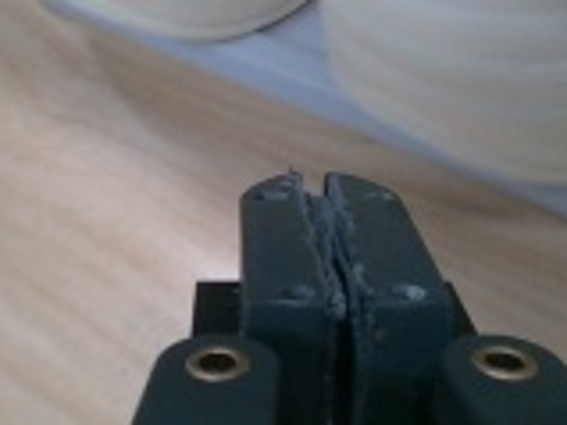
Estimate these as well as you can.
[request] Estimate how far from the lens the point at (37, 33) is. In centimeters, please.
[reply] About 23.6cm.
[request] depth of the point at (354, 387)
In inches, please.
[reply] About 3.0in.
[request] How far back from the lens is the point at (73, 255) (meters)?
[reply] I'd say 0.193m.
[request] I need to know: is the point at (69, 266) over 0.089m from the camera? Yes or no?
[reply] yes
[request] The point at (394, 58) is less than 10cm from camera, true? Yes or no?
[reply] no
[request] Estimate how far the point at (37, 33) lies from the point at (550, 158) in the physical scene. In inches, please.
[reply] I get 6.3in.
